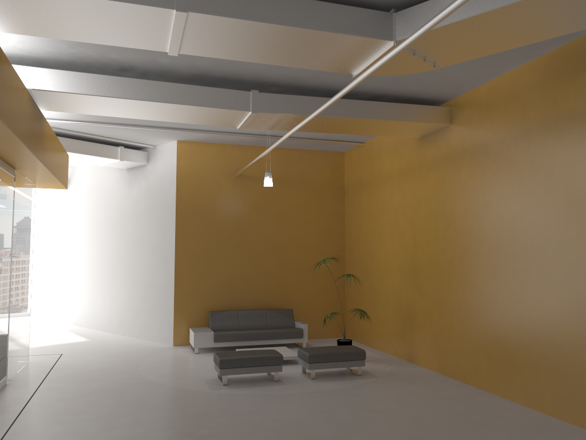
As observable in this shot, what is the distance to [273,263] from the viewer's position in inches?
463

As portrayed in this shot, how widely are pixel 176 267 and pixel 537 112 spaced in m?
7.68

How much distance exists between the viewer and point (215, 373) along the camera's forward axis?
8.45m

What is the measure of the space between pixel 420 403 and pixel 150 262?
284 inches

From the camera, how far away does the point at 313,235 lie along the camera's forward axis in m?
12.1

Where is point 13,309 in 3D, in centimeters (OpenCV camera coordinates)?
(-443, 142, 803)

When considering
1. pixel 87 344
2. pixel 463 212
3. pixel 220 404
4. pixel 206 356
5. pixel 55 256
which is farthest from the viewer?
pixel 55 256

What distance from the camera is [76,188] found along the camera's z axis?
572 inches

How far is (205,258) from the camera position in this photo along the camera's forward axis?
445 inches

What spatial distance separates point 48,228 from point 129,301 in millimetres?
5255

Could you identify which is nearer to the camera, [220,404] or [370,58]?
[370,58]

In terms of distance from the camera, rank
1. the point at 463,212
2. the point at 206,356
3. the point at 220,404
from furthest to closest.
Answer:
the point at 206,356 > the point at 463,212 > the point at 220,404

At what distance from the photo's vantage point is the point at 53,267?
15.3 metres

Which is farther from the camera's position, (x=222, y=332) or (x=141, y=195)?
(x=141, y=195)

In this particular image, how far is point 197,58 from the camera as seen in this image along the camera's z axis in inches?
260

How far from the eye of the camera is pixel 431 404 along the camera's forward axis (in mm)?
6706

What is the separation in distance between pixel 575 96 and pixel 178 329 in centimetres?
859

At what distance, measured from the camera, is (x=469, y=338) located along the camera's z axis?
25.4ft

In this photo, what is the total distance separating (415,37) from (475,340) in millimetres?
5014

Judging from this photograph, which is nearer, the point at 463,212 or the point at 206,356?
the point at 463,212

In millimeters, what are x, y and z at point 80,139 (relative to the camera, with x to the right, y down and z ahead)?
(-4679, -1774, 11199)

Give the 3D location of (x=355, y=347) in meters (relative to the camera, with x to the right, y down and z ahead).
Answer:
(1.04, 2.14, 8.54)

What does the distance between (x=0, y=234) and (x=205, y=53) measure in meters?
4.16
